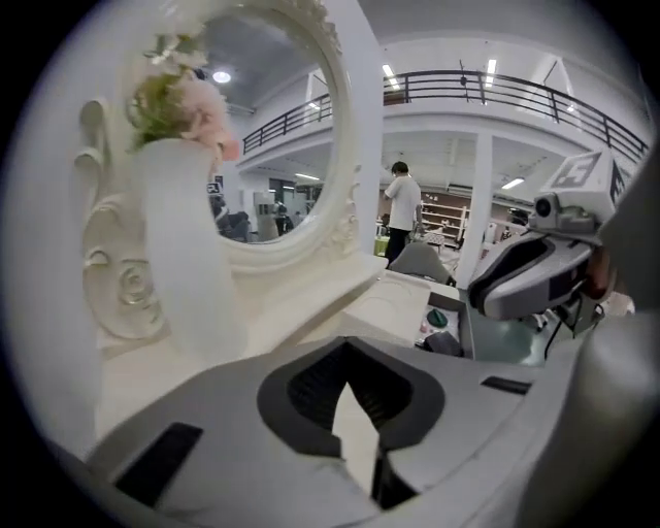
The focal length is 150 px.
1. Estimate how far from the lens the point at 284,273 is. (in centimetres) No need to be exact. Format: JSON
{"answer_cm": 32}
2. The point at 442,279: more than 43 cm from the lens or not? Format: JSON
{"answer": true}
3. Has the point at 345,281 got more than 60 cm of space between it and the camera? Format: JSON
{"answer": false}
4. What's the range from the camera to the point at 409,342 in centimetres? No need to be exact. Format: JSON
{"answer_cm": 21}
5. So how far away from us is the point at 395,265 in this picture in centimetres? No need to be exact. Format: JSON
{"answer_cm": 119}
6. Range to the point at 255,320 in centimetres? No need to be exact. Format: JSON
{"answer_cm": 23}
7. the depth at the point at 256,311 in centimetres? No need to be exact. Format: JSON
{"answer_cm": 24}
